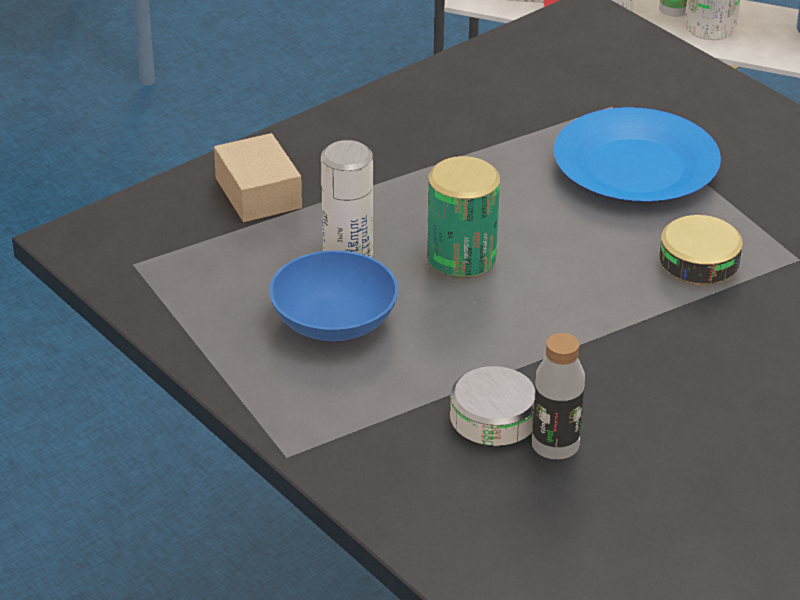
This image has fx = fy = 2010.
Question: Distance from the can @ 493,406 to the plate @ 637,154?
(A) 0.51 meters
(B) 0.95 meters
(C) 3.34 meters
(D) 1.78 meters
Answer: A

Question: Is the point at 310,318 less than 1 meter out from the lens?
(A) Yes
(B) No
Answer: B

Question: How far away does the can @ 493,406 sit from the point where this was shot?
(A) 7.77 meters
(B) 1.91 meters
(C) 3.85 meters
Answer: B

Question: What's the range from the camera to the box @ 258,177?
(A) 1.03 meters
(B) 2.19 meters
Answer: B

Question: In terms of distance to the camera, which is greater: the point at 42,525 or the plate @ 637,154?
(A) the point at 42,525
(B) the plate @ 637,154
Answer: A

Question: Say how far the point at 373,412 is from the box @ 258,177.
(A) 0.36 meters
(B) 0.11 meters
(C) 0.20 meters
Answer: A

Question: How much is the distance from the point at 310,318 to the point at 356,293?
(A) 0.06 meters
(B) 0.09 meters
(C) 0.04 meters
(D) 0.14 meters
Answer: A

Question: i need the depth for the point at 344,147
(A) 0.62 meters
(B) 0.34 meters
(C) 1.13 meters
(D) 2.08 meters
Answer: D

